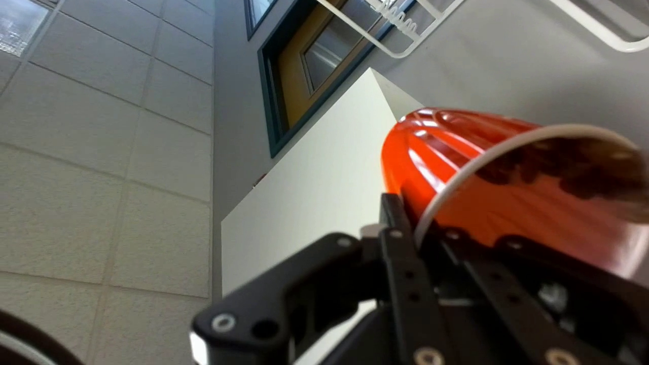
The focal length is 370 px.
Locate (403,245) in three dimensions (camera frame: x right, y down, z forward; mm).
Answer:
(24, 20, 120)

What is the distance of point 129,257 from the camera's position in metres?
1.413

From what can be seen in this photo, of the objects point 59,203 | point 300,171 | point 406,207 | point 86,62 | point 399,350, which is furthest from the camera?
point 86,62

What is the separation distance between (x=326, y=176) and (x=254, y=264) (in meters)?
0.340

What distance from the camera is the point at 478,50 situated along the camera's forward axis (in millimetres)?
1082

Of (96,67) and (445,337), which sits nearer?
(445,337)

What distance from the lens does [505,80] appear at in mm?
976

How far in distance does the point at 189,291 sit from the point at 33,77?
115.9 centimetres

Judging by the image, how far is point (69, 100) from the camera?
5.501 feet

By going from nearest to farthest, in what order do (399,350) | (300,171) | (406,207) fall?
(399,350)
(406,207)
(300,171)

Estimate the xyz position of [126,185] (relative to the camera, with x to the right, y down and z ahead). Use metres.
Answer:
(-0.871, 0.010, 1.607)

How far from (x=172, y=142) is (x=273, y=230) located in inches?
46.87

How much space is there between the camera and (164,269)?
1474 mm

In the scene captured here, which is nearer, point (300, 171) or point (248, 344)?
point (248, 344)

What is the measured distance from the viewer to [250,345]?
0.277 ft

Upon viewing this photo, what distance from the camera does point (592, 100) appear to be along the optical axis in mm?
805

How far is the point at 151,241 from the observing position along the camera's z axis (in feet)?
4.991

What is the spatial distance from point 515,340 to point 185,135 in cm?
217.2

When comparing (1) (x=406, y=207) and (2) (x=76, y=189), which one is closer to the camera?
(1) (x=406, y=207)

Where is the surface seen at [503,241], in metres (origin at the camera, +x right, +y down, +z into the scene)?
(0.058, 0.019, 0.123)

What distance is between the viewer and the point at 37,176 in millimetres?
1372

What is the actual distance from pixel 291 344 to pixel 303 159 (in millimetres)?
949

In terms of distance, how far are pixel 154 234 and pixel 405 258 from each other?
1.633 meters
